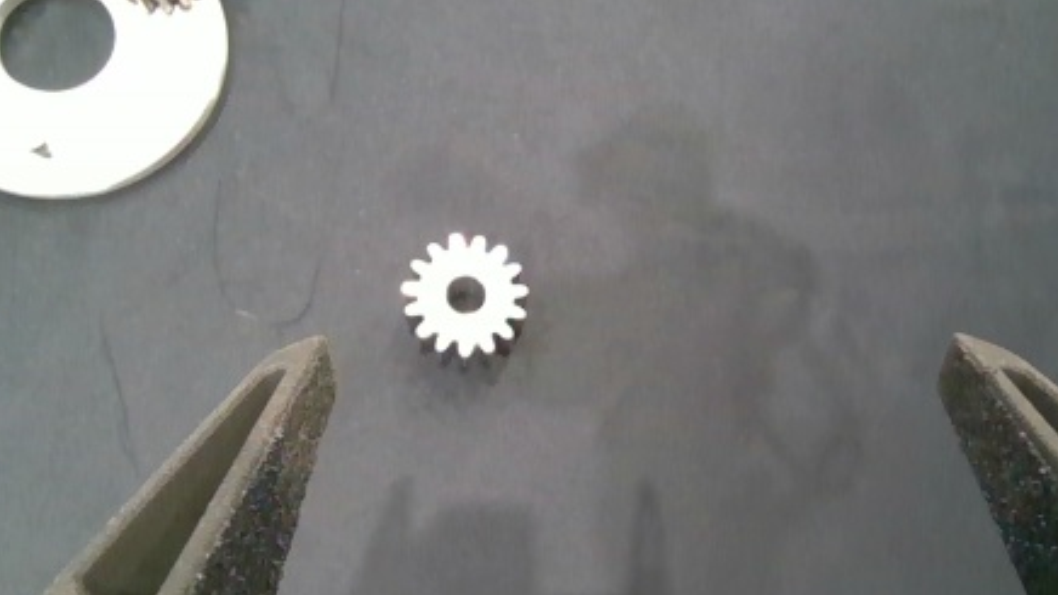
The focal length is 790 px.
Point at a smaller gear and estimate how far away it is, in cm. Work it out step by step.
Location: (464, 290)
Edges: (413, 269), (517, 322)
Apparent size = √((517 - 413)² + (322 - 269)²) = 117 px
Real size ≈ 4.6 cm
Depth = focal length × real size / apparent size = 790 × 4.6 / 117 = 31.1 cm
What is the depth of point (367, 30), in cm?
35.1
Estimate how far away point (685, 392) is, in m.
0.347
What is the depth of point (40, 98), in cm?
32.4
